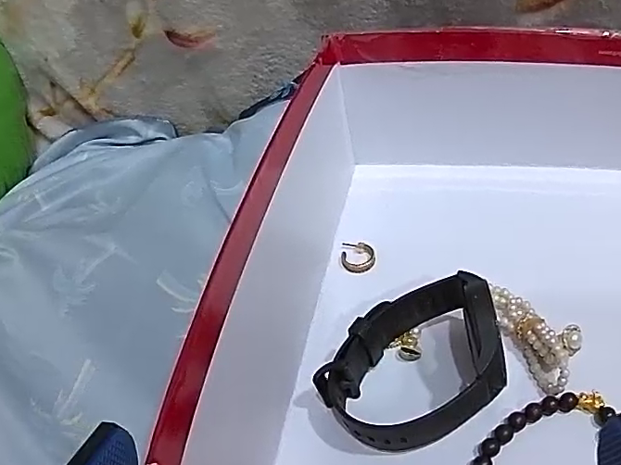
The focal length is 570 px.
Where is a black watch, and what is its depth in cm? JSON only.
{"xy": [339, 379], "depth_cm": 22.7}
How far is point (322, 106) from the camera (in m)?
0.279
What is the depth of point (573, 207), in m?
0.306
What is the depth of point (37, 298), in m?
0.311
